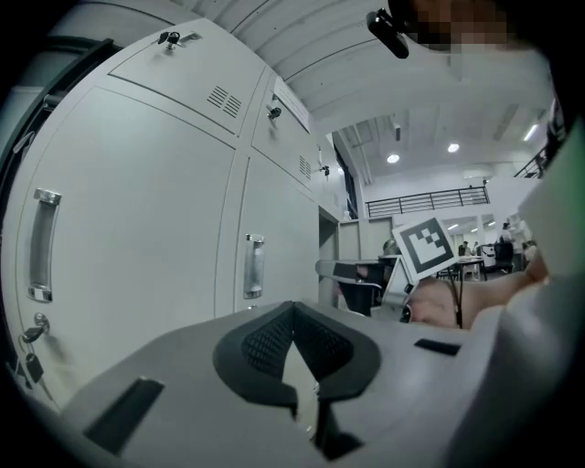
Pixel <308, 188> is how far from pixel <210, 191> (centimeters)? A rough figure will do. about 31cm
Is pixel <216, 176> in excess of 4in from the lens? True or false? true
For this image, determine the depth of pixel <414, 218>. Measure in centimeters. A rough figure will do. about 461cm
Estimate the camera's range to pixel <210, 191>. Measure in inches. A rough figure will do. about 7in
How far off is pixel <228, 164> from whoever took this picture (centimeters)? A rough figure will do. about 20cm
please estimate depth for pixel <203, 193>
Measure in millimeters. about 169mm
